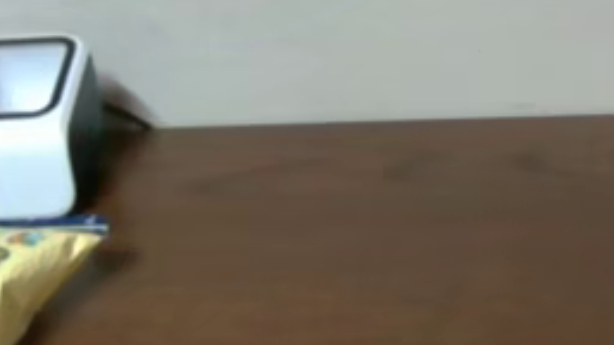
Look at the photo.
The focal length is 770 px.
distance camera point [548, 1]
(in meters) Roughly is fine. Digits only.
0.56
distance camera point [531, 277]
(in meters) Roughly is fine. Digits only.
0.41
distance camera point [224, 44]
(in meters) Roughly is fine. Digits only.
0.61
